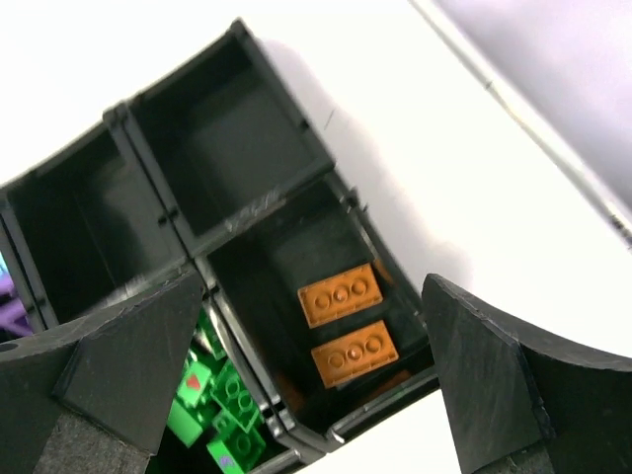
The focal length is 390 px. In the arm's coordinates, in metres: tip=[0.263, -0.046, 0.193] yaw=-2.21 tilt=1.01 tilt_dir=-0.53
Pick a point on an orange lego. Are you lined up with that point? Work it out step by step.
Orange lego: pixel (362, 351)
Spot straight below the gripper: (358, 283)
Gap right in the picture ≈ 0.003 m
Gap up in the picture ≈ -0.054 m
Picture right, in the arm's axes = (cos(yaw), sin(yaw)) = (cos(-2.21), sin(-2.21)) = (-0.597, -0.803)
Picture up, in the arm's axes = (-sin(yaw), cos(yaw)) = (0.803, -0.597)
Move = gap right · picture right + gap up · picture up = 0.003 · (-0.597, -0.803) + (-0.054) · (0.803, -0.597) = (-0.045, 0.030) m
New position = tip + move = (0.263, -0.046) + (-0.045, 0.030) = (0.218, -0.016) m
Distance to move = √((-0.045)² + 0.030²) = 0.054 m
Lined up (within 0.02 m)? 0.054 ≥ 0.02, so no
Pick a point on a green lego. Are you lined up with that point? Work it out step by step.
Green lego: pixel (235, 449)
Spot straight below the gripper: (358, 283)
Gap right in the picture ≈ -0.090 m
Gap up in the picture ≈ -0.124 m
Picture right, in the arm's axes = (cos(yaw), sin(yaw)) = (cos(-2.21), sin(-2.21)) = (-0.597, -0.803)
Picture up, in the arm's axes = (-sin(yaw), cos(yaw)) = (0.803, -0.597)
Move = gap right · picture right + gap up · picture up = -0.090 · (-0.597, -0.803) + (-0.124) · (0.803, -0.597) = (-0.046, 0.146) m
New position = tip + move = (0.263, -0.046) + (-0.046, 0.146) = (0.217, 0.100) m
Distance to move = √((-0.046)² + 0.146²) = 0.153 m
Lined up (within 0.02 m)? 0.153 ≥ 0.02, so no
